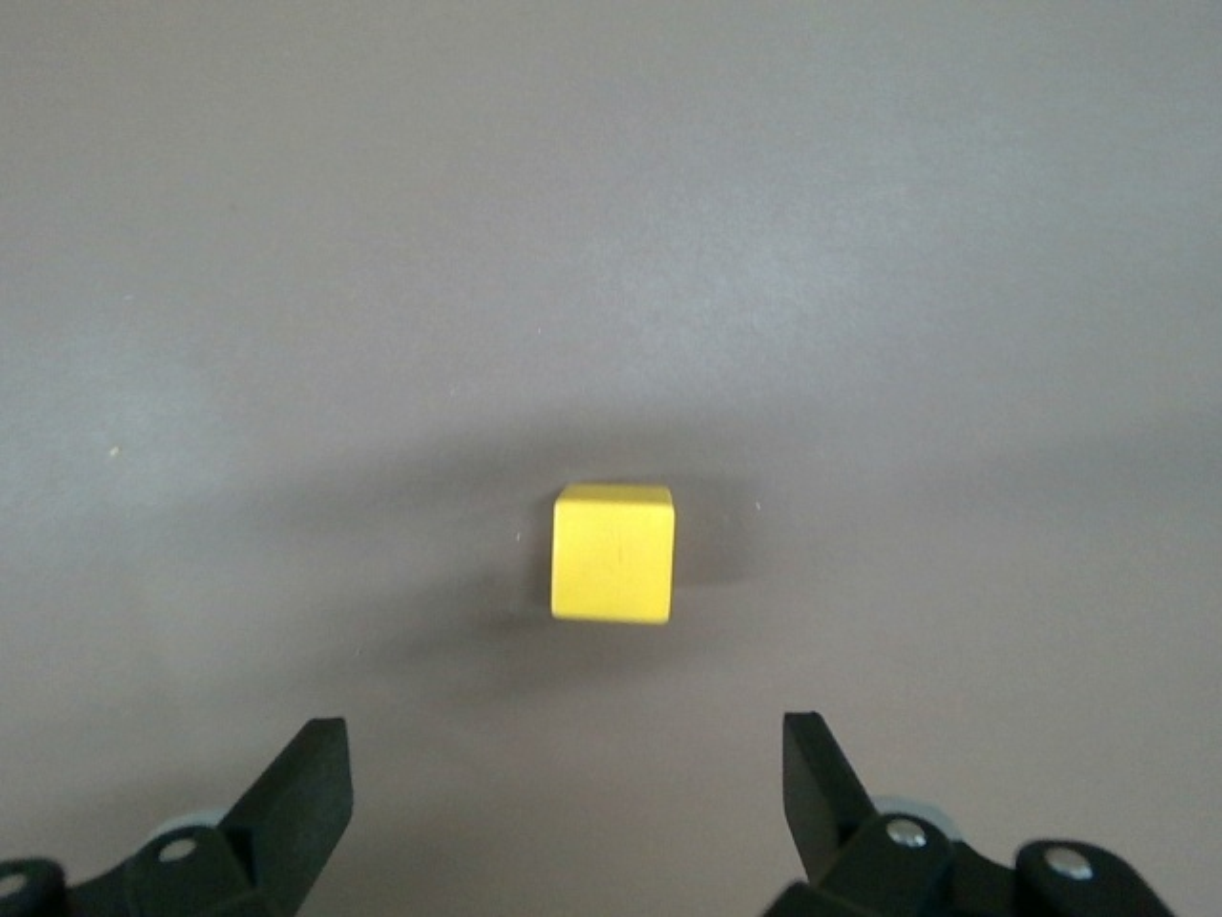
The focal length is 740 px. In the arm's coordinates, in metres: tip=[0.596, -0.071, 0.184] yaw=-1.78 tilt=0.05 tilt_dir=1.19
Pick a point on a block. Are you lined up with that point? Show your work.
Block: pixel (615, 556)
Where the gripper would land: (605, 564)
Gap right in the image ≈ 0.004 m
Gap up in the image ≈ 0.004 m
Image right, in the arm's axes = (cos(yaw), sin(yaw)) = (cos(-1.78), sin(-1.78)) = (-0.208, -0.978)
Image up, in the arm's axes = (-sin(yaw), cos(yaw)) = (0.978, -0.208)
Move = gap right × image right + gap up × image up = 0.004 × (-0.208, -0.978) + 0.004 × (0.978, -0.208) = (0.003, -0.005) m
Target = tip + move = (0.596, -0.071) + (0.003, -0.005) = (0.599, -0.076) m
Distance to move = √(0.003² + (-0.005)²) = 0.006 m
Lined up (within 0.02 m)? 0.006 < 0.02, so yes
